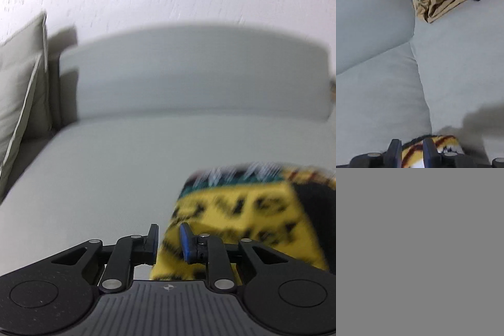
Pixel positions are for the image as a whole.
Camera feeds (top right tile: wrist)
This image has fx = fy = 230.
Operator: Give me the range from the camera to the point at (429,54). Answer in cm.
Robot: Somewhere near 36.5 centimeters.
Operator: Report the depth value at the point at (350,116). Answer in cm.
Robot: It's 38.7 centimeters away.
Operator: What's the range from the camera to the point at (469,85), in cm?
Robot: It's 28.0 centimeters away.
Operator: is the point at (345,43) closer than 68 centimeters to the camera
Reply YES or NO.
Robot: YES
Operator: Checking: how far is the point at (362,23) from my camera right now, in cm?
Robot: Looks like 46.0 centimeters.
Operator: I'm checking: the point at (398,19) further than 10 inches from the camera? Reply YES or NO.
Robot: YES
